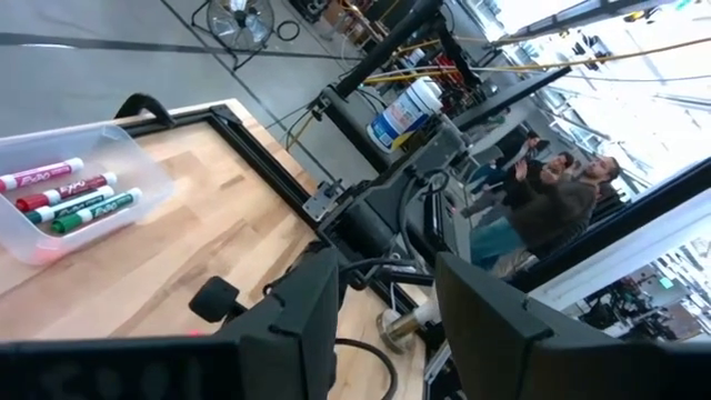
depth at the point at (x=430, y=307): 73.3 centimetres
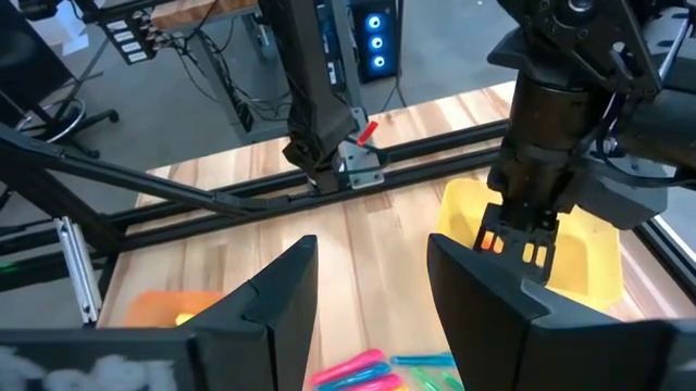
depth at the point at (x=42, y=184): 44.4 centimetres
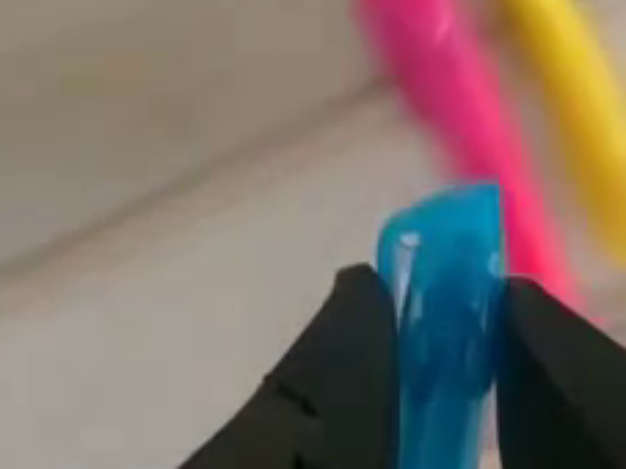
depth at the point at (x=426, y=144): 15.6 centimetres
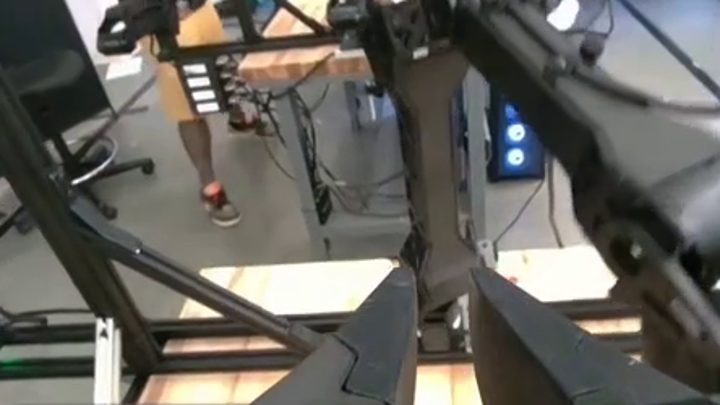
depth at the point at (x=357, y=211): 192.4 centimetres
